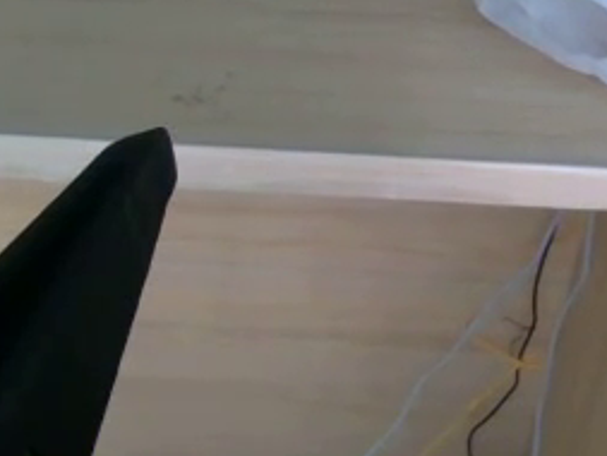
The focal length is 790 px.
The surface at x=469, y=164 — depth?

10.2 in

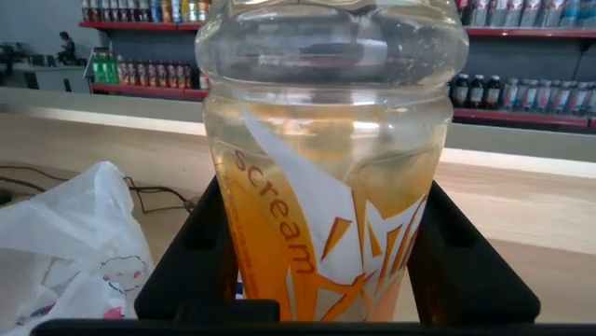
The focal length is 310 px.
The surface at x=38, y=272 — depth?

13.4 in

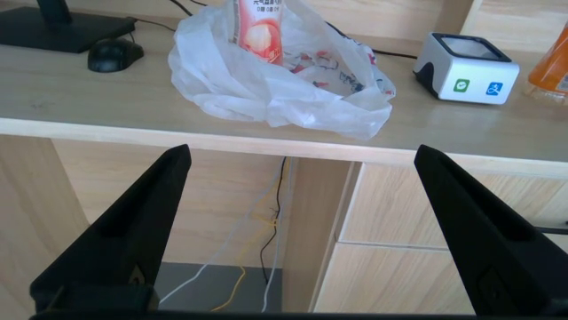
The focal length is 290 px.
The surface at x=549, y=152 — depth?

12.1 in

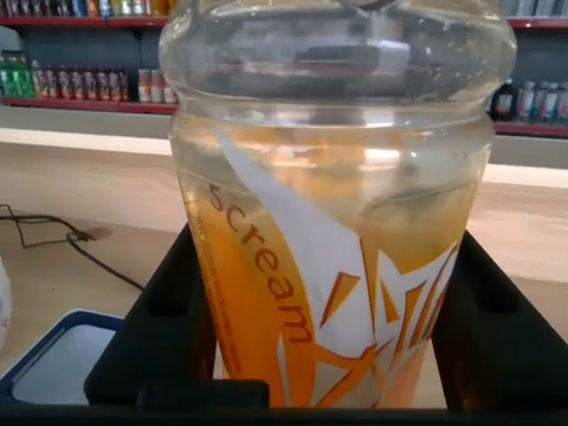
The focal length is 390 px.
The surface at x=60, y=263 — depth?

18.7 in

